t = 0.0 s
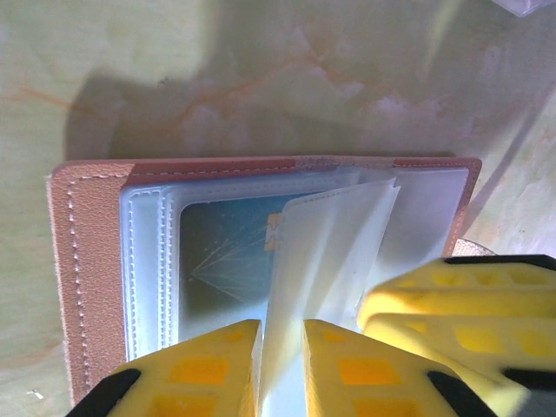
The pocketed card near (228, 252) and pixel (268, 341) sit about 36 mm from each other.
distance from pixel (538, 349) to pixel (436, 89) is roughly 91 mm
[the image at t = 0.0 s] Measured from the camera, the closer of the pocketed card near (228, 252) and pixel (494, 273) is the pocketed card near (228, 252).
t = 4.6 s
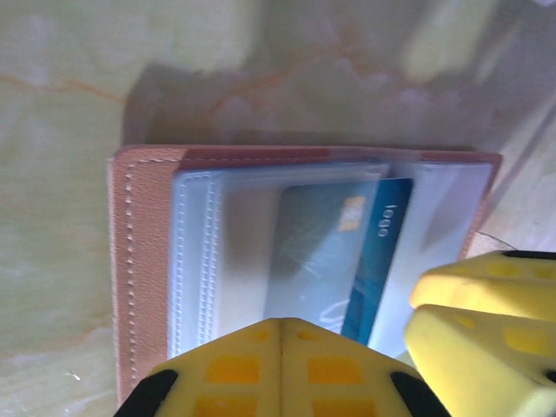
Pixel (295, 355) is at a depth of 70 mm.
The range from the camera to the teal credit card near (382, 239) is 124 mm.
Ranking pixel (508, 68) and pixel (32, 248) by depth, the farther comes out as pixel (508, 68).
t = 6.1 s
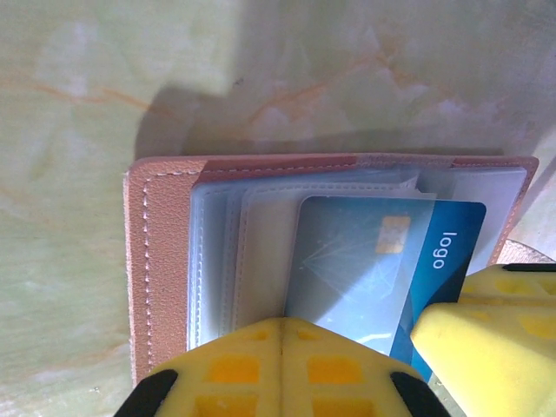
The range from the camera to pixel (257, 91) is 74 mm.
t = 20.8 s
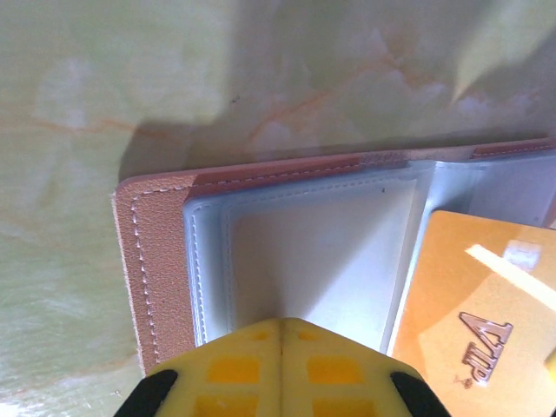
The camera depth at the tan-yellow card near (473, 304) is 112 mm.
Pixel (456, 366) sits 120 mm from the camera.
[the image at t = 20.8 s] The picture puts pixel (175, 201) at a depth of 72 mm.
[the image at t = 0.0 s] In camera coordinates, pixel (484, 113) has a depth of 150 mm.
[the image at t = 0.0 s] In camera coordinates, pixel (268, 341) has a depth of 107 mm.
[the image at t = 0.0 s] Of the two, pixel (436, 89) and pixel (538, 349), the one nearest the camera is pixel (538, 349).
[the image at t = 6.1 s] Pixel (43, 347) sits 72 mm from the camera.
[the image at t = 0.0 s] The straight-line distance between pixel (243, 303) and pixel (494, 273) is 84 mm.
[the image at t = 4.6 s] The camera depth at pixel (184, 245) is 84 mm.
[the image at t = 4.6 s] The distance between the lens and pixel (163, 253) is 83 mm.
